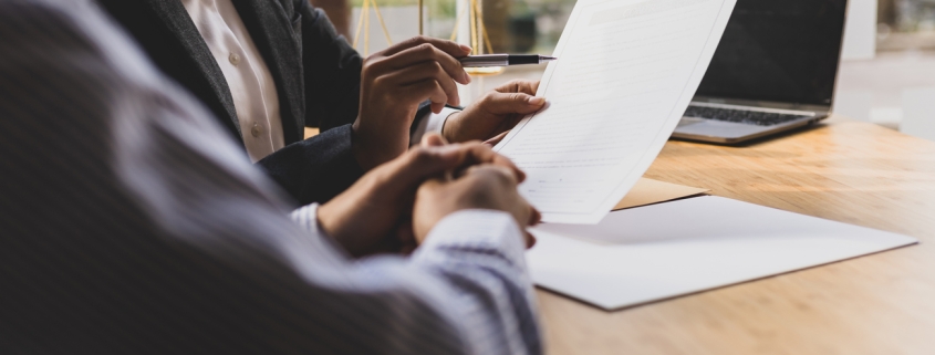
Find the depth of pixel 723,288. Somewhere near 75.1 cm.
Say the depth of the laptop keyboard at 741,115. I'd estimate 147.0 cm.
Is the distance from the camera to the white paper document at 689,249 smaller than the distance from the camera to the black ballpoint pen at 504,60? Reply YES or NO. YES.
What's the camera's distance to pixel 41,268? Pixel 41,268 sits about 55.1 cm away.
Give me the depth of pixel 176,212. 55.6 cm or so.
Can you tell how far pixel 590,162 is from the camera? I'd estimate 91.2 cm.
